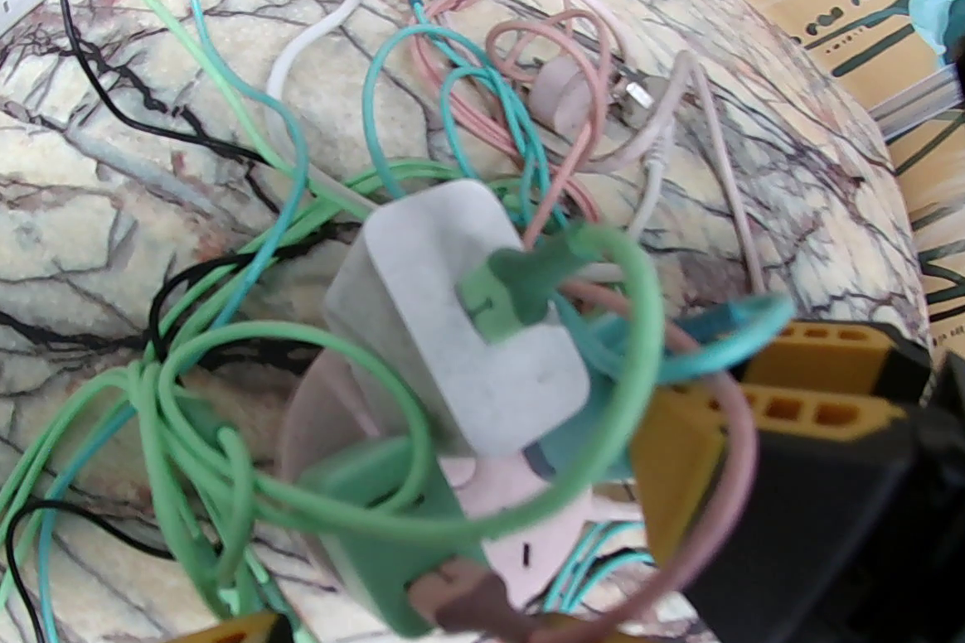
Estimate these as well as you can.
<question>Suppose the pink socket @ x=544, y=552 and the green adapter @ x=391, y=571 traded spots. Would the pink socket @ x=544, y=552 then be nearer the camera than the green adapter @ x=391, y=571?</question>
<answer>yes</answer>
<question>If you cut out the pink socket @ x=544, y=552 and the green adapter @ x=391, y=571 and pasted them in a row keeping their left-to-right order, which would be leftmost, the pink socket @ x=544, y=552 or the green adapter @ x=391, y=571?</question>
<answer>the green adapter</answer>
